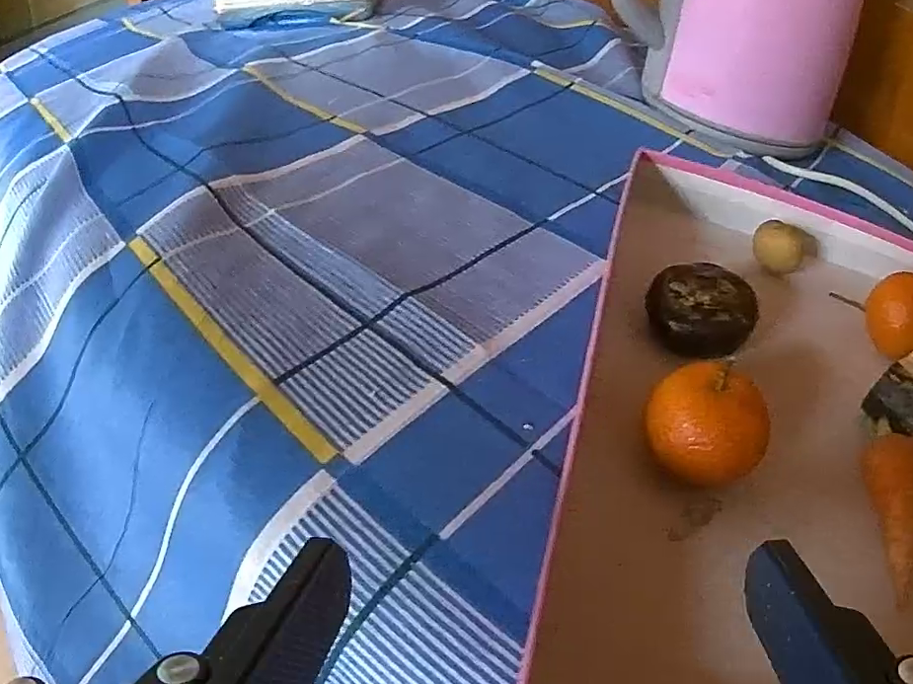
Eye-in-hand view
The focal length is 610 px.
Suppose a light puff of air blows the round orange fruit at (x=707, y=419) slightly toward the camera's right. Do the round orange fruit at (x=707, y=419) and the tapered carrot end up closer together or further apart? Closer together
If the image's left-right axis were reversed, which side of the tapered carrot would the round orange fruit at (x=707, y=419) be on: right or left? Right
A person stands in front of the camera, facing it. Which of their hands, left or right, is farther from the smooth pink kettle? Right
